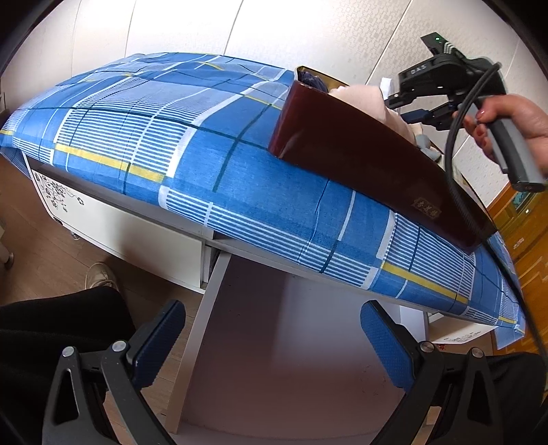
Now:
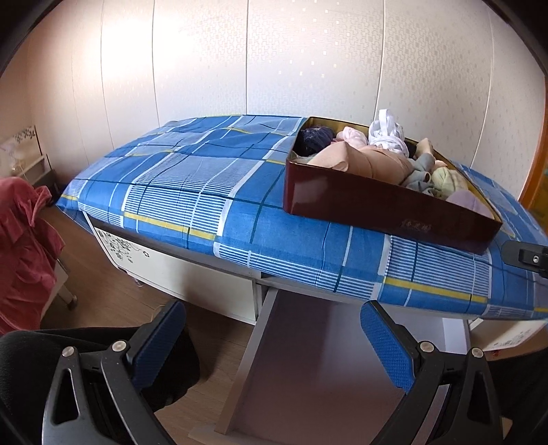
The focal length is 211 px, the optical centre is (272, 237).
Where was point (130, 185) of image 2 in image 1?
[70, 109]
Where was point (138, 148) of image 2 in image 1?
[94, 75]
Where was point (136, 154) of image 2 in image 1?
[89, 80]
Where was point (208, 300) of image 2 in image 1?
[147, 261]
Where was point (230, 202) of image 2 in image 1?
[193, 131]
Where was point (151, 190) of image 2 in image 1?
[92, 114]
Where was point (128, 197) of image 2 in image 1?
[64, 124]
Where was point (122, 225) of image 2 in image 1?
[51, 162]
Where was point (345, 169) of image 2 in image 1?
[373, 114]
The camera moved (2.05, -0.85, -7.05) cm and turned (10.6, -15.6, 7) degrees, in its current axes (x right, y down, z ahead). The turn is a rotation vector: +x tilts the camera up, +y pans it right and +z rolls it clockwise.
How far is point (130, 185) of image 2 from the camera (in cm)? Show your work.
In image 1: (70, 109)
Lens distortion: too large to triangulate
Depth by eye: about 27.8 cm
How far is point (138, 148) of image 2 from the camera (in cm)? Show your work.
In image 1: (94, 75)
Lens distortion: too large to triangulate
Depth by eye: about 41.1 cm
